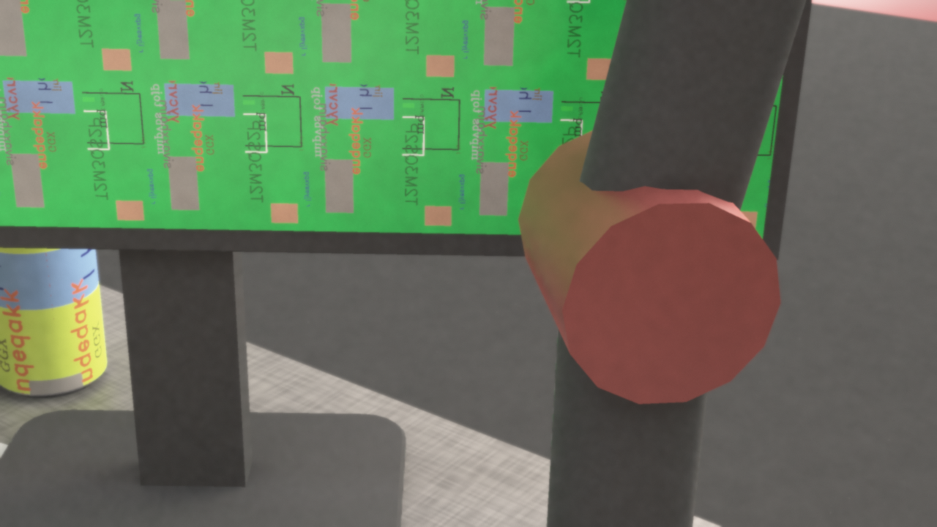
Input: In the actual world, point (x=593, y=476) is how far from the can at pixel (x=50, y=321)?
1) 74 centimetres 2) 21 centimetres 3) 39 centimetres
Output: 3
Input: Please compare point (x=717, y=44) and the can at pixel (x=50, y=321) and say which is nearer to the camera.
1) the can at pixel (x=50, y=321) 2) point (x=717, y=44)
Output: 2
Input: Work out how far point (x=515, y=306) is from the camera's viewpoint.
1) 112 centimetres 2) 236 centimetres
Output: 2
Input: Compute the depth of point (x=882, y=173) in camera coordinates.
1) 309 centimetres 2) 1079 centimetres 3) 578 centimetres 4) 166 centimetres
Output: 1
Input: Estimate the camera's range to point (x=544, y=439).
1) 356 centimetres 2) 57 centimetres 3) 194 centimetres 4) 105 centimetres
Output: 3
